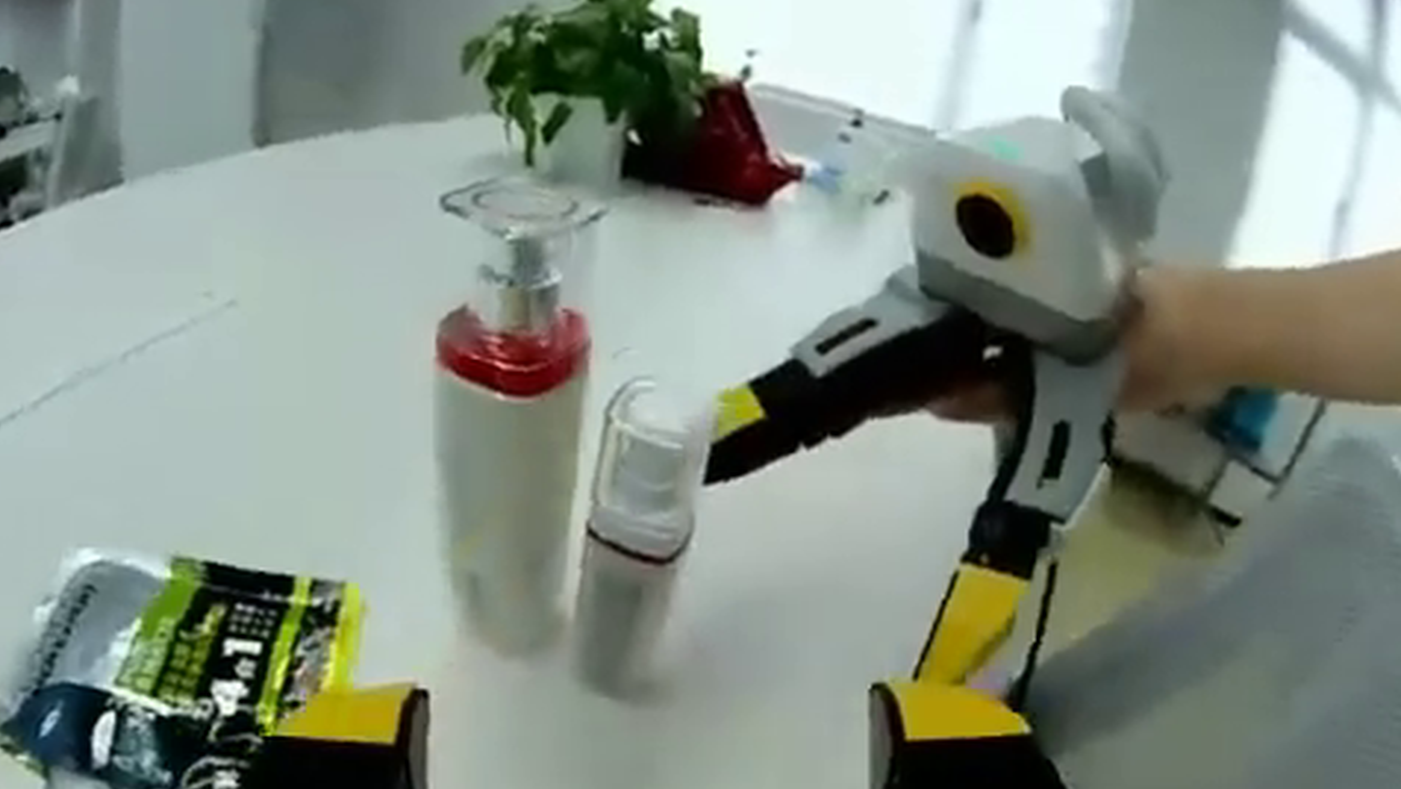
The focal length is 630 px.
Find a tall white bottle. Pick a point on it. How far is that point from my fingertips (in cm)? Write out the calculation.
Where the fingertips would meet: pixel (636, 646), depth ≈ 12.4 cm
Tall white bottle: pixel (513, 345), depth ≈ 16.4 cm
Forward = object depth − fingertip depth = 16.4 − 12.4 = 4.0 cm
Right of the fingertips ≈ -3.4 cm
Down from the fingertips ≈ -6.6 cm
Total distance = √(forward² + right² + down²) = √(4.0² + (-3.4)² + (-6.6)²) = 8.4 cm
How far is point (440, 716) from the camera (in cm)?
19.8
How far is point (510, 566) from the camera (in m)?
0.20
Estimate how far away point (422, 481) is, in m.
0.30
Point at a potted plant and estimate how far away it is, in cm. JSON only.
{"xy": [581, 75], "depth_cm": 75.6}
